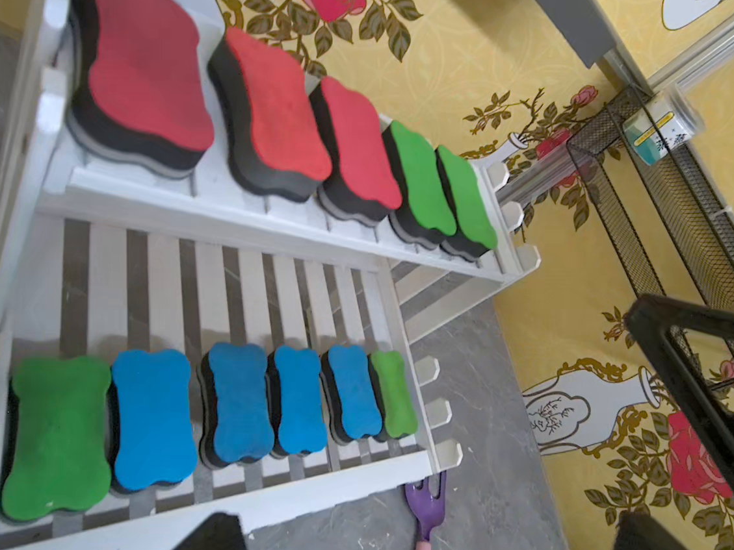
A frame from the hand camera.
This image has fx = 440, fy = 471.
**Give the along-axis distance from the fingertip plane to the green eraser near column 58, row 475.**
7.9 cm

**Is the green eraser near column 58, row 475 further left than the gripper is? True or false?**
true

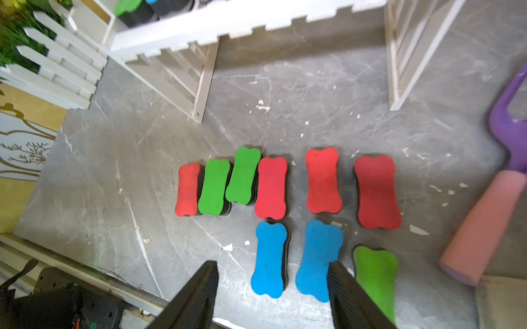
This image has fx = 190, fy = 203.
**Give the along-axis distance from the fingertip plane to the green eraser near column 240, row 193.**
13.4 cm

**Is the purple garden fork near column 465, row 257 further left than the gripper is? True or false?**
false

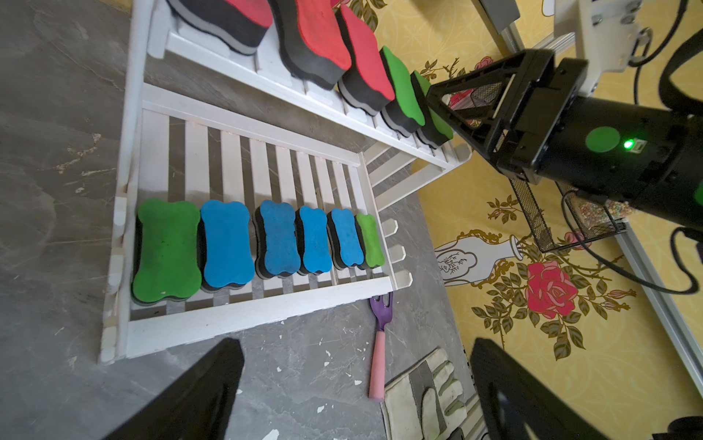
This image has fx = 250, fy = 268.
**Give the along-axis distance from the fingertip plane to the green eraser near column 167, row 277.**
7.0 cm

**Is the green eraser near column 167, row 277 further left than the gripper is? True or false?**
true

